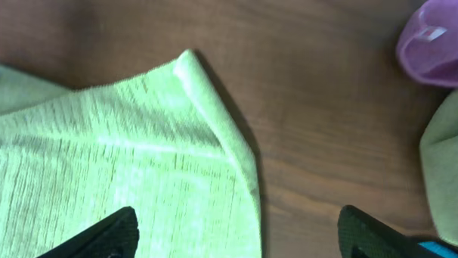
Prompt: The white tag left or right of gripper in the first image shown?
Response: right

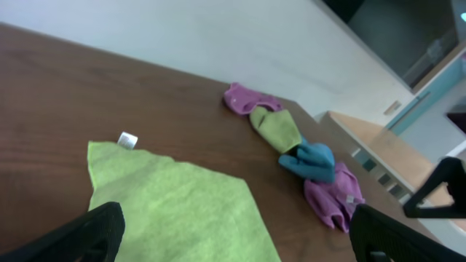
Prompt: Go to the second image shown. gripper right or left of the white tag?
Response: right

